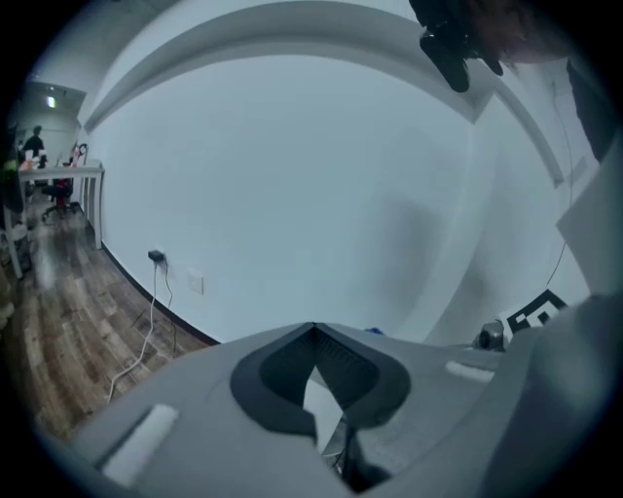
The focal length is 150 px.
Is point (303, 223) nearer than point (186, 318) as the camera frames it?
Yes

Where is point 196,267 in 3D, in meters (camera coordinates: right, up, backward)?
(-0.461, -0.073, -0.488)

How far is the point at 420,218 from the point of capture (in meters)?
0.380

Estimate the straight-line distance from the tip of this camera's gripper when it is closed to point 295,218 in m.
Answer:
0.342

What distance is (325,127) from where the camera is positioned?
34.7 cm

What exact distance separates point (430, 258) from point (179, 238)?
91.9 centimetres

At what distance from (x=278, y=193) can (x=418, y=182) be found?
41.1 cm

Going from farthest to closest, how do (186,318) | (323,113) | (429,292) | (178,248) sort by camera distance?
(186,318) > (178,248) > (429,292) > (323,113)

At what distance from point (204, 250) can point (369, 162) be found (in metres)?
0.614

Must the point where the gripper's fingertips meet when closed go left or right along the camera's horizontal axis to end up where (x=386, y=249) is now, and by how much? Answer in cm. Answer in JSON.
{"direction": "right", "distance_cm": 21.0}

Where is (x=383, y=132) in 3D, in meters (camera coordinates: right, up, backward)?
(0.201, 0.337, -0.334)

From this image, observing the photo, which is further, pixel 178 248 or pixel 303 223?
pixel 178 248

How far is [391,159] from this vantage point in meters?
0.351

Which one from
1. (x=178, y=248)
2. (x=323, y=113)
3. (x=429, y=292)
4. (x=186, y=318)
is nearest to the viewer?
(x=323, y=113)

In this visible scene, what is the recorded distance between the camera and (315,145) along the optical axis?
0.363m

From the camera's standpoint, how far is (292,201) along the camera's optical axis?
40.5cm

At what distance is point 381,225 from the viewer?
1.299 feet

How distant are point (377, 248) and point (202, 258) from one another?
0.605 metres

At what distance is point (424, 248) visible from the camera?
397mm

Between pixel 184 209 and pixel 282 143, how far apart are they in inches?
17.16

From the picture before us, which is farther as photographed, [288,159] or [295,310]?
[295,310]

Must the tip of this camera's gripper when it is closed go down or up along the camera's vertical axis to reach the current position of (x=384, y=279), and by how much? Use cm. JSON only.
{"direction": "down", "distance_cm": 4.2}

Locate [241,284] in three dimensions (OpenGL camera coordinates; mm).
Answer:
(-251, -124, -480)

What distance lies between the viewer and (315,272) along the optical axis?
44.4cm

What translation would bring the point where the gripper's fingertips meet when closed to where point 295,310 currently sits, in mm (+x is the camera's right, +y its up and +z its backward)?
(-69, -158, -370)

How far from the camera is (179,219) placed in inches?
17.83

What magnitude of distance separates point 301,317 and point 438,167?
66.8 cm
